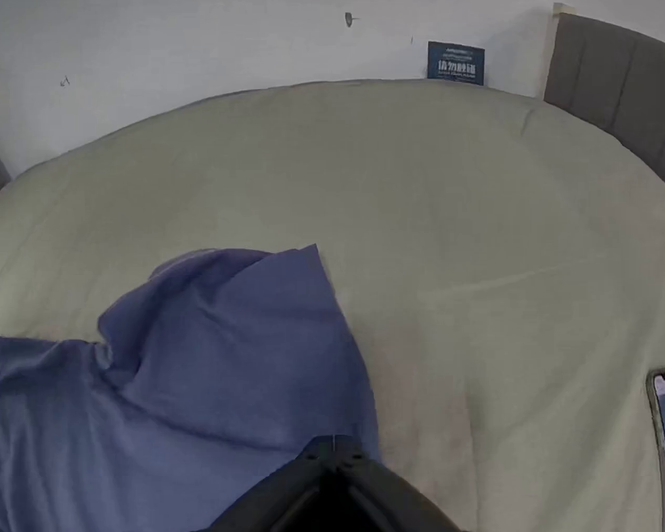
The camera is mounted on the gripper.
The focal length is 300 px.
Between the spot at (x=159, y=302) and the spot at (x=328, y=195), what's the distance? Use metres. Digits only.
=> 0.182
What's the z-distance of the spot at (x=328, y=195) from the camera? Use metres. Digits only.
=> 0.291
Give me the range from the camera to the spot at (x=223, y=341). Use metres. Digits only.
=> 0.180
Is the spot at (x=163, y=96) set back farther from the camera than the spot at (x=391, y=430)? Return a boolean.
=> True
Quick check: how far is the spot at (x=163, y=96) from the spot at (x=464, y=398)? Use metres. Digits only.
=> 1.080
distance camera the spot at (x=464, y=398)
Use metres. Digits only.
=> 0.148
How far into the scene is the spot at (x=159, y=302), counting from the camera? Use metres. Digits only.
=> 0.205
